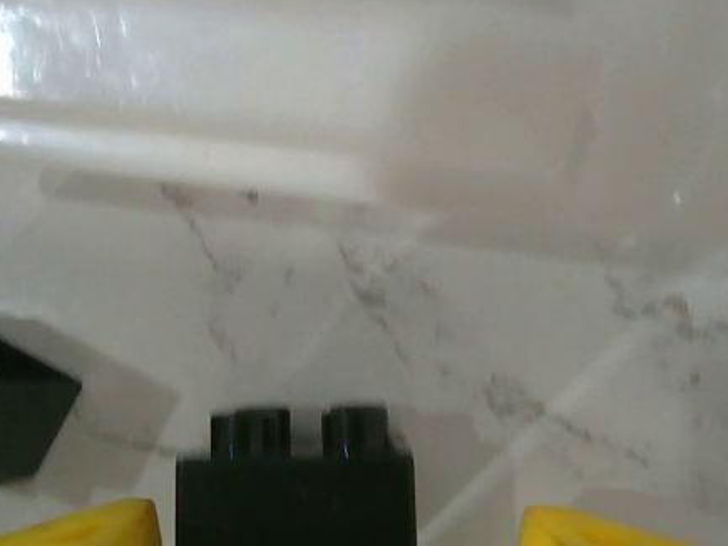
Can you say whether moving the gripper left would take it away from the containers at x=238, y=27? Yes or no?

No.

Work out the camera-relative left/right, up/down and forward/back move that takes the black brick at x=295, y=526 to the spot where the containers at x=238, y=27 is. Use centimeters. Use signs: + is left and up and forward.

[0.7, 6.3, -0.2]

